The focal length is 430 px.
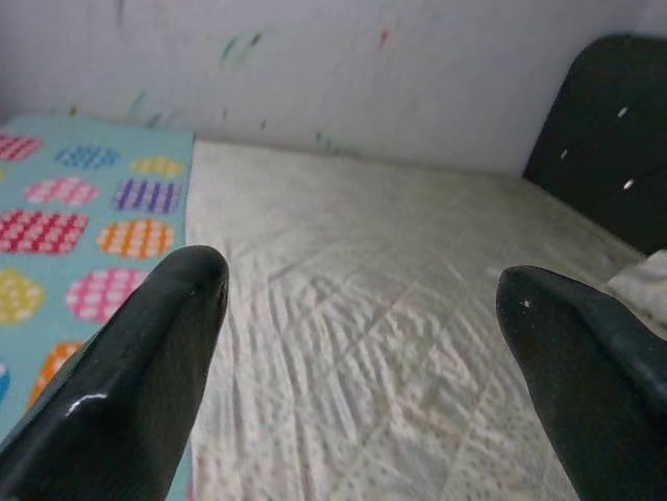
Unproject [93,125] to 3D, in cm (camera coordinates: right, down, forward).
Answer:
(-63.7, -32.1, 110.6)

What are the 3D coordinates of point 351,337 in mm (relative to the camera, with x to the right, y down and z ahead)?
(22, 133, 637)

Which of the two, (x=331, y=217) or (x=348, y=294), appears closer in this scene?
(x=348, y=294)

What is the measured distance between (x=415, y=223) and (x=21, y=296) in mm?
793

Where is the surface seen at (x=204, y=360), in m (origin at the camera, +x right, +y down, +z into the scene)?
(-0.027, 0.023, 0.087)

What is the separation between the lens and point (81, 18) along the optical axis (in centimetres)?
104.1

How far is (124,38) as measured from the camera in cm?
108.6

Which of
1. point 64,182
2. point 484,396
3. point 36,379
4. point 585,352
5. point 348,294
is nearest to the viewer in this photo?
point 585,352

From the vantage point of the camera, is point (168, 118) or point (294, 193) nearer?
point (294, 193)

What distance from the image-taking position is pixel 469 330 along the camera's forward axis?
716mm

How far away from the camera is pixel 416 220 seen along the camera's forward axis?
42.17 inches

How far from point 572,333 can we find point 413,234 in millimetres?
930

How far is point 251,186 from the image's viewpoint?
3.377ft

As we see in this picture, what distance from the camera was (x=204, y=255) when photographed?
91 mm

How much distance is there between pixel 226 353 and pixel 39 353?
21.3 centimetres

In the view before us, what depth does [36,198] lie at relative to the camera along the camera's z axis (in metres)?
0.766

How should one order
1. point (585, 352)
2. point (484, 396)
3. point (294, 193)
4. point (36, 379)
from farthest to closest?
1. point (294, 193)
2. point (484, 396)
3. point (36, 379)
4. point (585, 352)

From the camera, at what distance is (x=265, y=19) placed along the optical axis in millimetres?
1155

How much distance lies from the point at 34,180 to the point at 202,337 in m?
0.933

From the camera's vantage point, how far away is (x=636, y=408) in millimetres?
60

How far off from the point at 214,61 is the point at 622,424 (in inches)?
50.88

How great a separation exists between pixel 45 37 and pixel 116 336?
51.31 inches

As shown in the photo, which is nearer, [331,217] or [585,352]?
[585,352]
